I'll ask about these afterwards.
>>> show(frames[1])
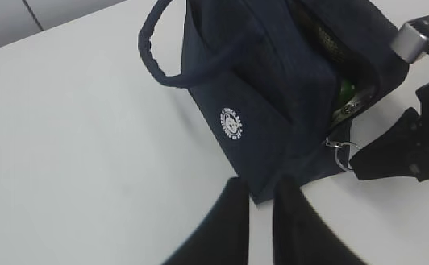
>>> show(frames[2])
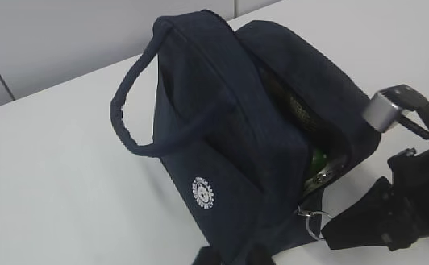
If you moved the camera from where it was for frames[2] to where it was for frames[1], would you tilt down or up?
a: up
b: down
b
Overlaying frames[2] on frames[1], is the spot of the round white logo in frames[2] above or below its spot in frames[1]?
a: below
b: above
a
